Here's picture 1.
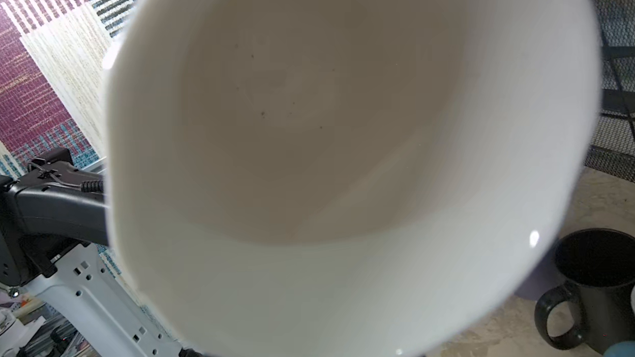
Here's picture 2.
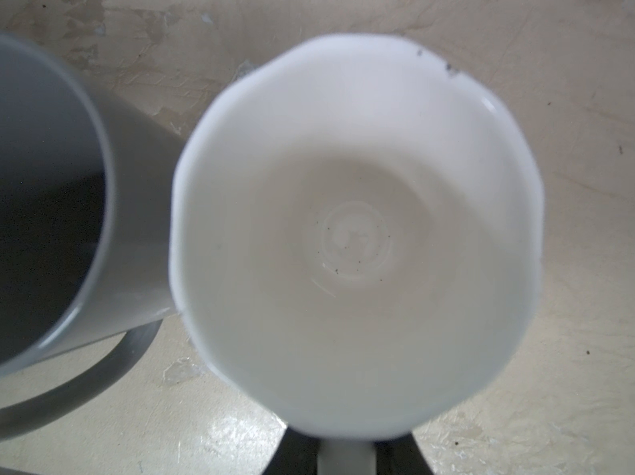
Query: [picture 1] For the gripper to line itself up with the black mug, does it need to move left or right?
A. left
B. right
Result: B.
